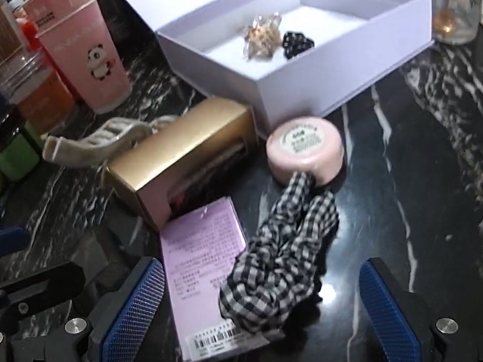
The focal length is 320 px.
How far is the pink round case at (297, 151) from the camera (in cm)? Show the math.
True size ≈ 5.0 cm
Edge pixels: (266, 151), (344, 151)
Size in pixels = 344 − 266 = 78 px
Distance from the camera = focal length × true size / size in pixels = 320 × 5.0 / 78 = 20.5 cm
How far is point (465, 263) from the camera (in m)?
0.139
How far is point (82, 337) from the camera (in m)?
0.069
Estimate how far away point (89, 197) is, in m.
0.256
